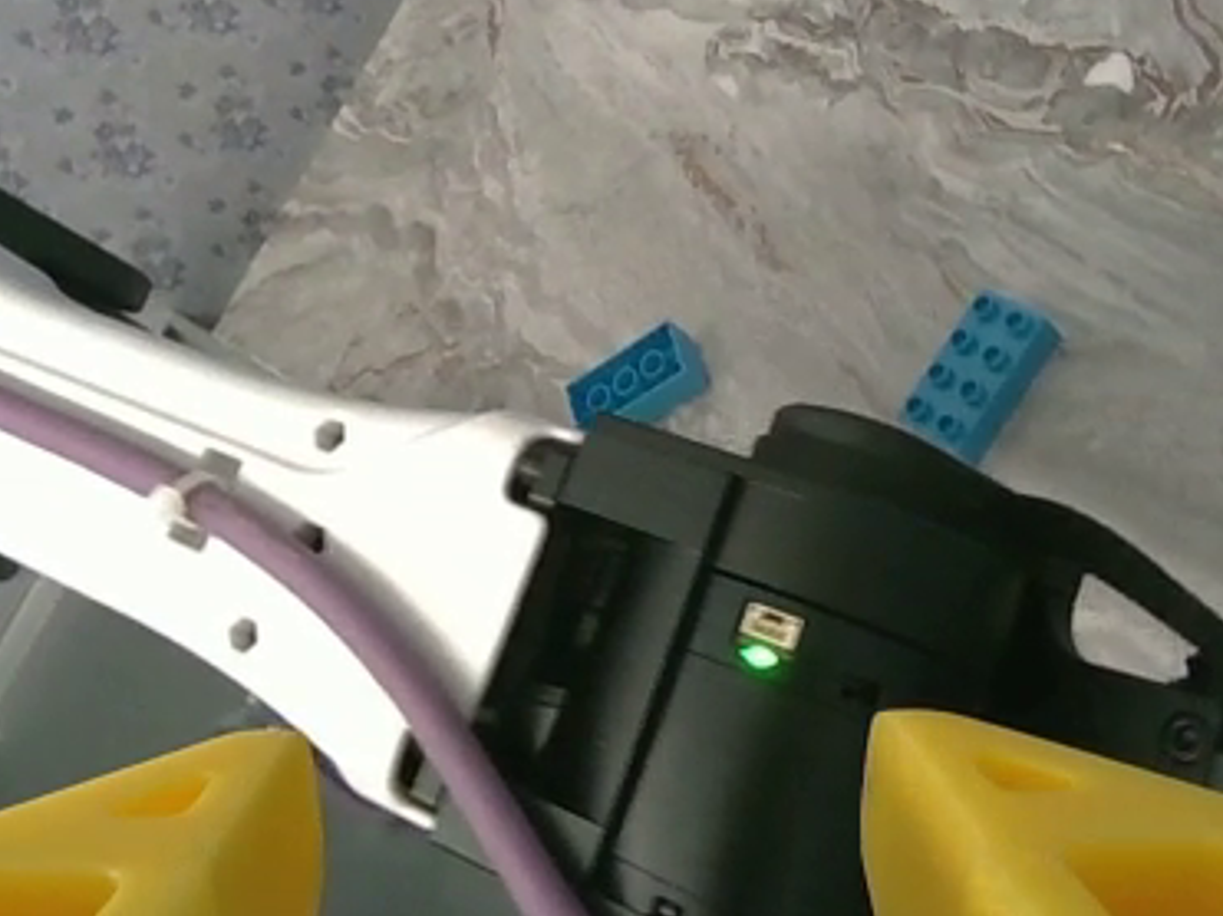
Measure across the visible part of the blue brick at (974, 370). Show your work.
Physical span: about 3.6 cm
Edges: (940, 347), (1020, 401)
Span in the image = sqrt((1020 - 940)^2 + (401 - 347)^2) = 97 px
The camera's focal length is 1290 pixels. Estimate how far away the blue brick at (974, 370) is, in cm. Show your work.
Distance from the camera = focal length * physical span / span in the image = 1290 * 3.6 / 97 = 47.9 cm
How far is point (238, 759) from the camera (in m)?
0.08
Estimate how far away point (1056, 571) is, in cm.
20.3
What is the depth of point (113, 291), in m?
0.34
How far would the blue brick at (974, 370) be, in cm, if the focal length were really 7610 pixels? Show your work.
Distance from the camera = focal length * physical span / span in the image = 7610 * 3.6 / 97 = 282.4 cm
